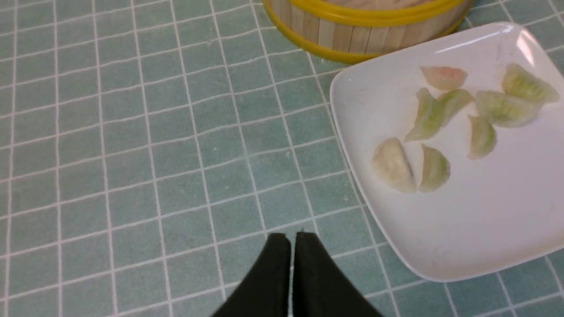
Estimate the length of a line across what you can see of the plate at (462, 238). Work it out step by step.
Physical span ≈ 24.0 cm
Opposite edges: (431, 41), (501, 269)
Apparent span = √((501 - 431)² + (269 - 41)²) = 239 px
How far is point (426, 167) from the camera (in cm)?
38.1
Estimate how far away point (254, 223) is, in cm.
38.0
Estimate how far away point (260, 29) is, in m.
0.472
